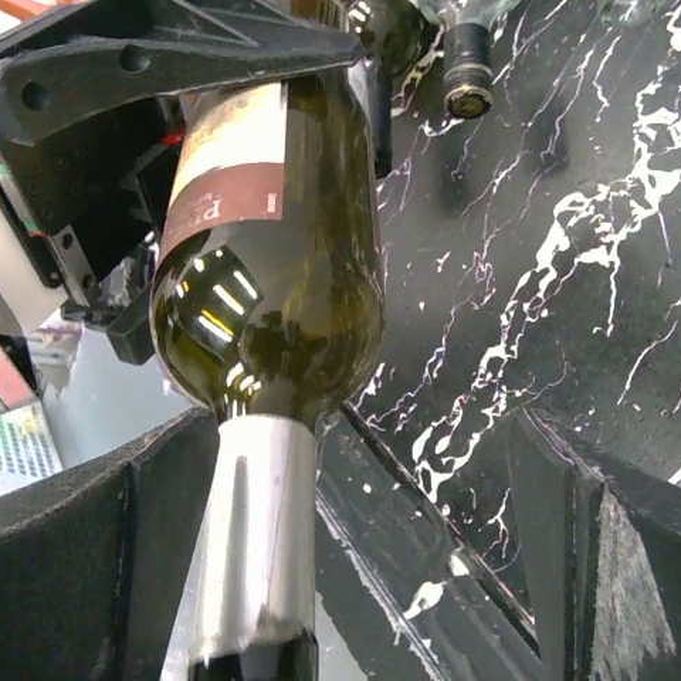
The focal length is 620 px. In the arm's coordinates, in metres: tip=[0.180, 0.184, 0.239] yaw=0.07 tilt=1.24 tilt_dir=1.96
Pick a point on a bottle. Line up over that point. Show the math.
Bottle: pixel (267, 319)
Where the gripper would land: (677, 456)
Gap right in the image ≈ -0.027 m
Gap up in the image ≈ 0.028 m
Image right, in the arm's axes = (cos(yaw), sin(yaw)) = (cos(0.07), sin(0.07)) = (0.998, 0.070)
Image up, in the arm's axes = (-sin(yaw), cos(yaw)) = (-0.070, 0.998)
Move = gap right × image right + gap up × image up = -0.027 × (0.998, 0.070) + 0.028 × (-0.070, 0.998) = (-0.029, 0.026) m
New position = tip + move = (0.180, 0.184) + (-0.029, 0.026) = (0.151, 0.210) m
Distance to move = √((-0.029)² + 0.026²) = 0.039 m
Lined up before moving (within 0.02 m)? 0.039 ≥ 0.02, so no
